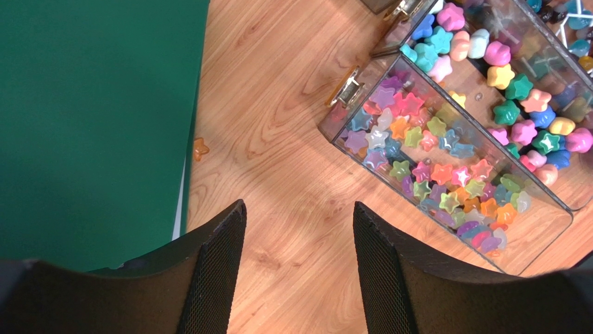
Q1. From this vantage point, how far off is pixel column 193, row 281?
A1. around 7.6 centimetres

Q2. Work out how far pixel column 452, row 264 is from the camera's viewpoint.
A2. around 7.8 centimetres

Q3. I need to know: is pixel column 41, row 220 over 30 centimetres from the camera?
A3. nope

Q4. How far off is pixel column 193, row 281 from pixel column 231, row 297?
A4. around 4.7 centimetres

